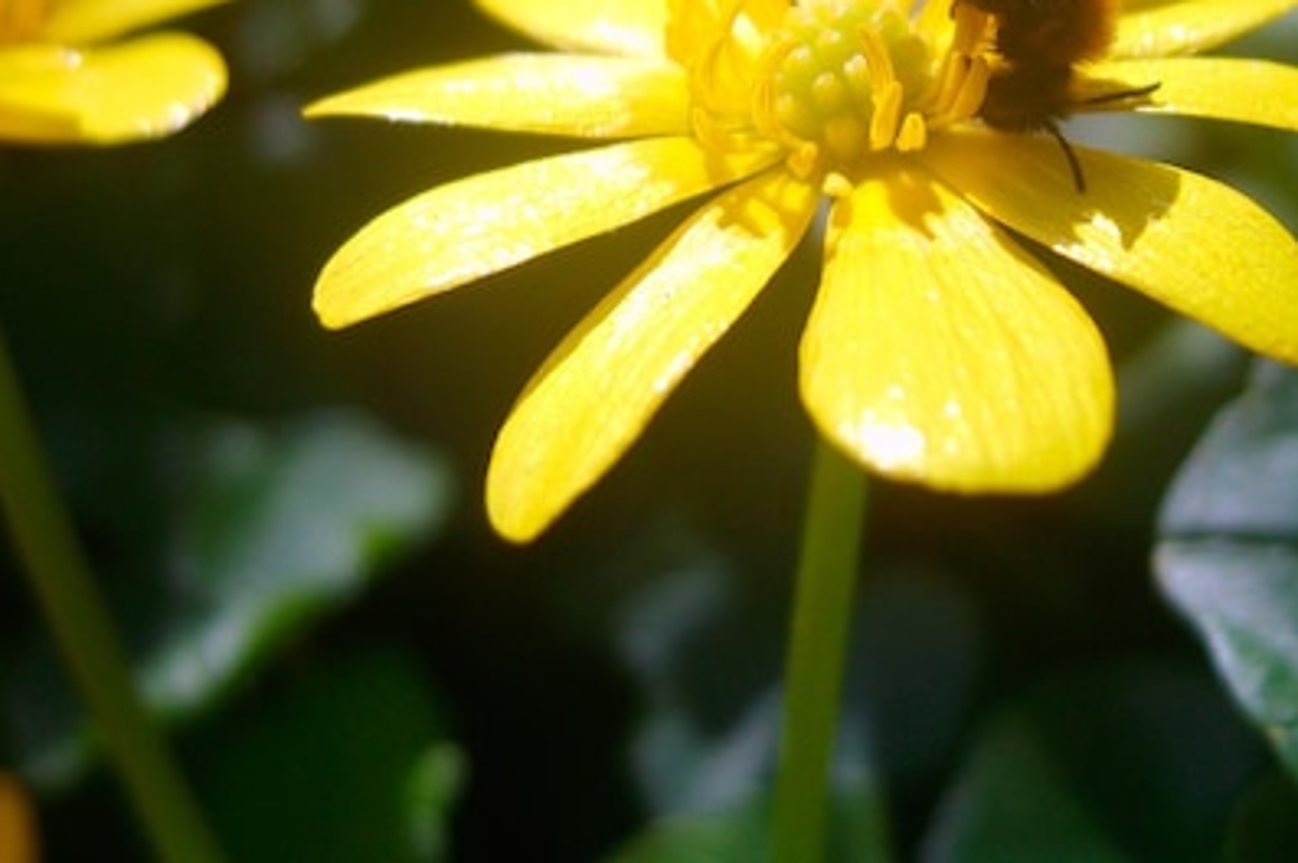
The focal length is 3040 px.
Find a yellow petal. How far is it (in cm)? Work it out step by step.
Position in the image: (508, 220)
Endpoints: (315, 289), (763, 161)
Size in pixels = √((763 − 315)² + (289 − 161)²) = 466 px
Physical size ≈ 1.2 cm
Depth = focal length × physical size / size in pixels = 3040 × 1.2 / 466 = 7.8 cm
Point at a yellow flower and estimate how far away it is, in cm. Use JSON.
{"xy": [884, 174], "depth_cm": 8.5}
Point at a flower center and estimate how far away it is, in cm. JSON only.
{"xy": [812, 70], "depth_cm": 8.7}
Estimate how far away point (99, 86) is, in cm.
8.7
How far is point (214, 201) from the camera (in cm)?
12.8
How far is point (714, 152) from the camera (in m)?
0.085
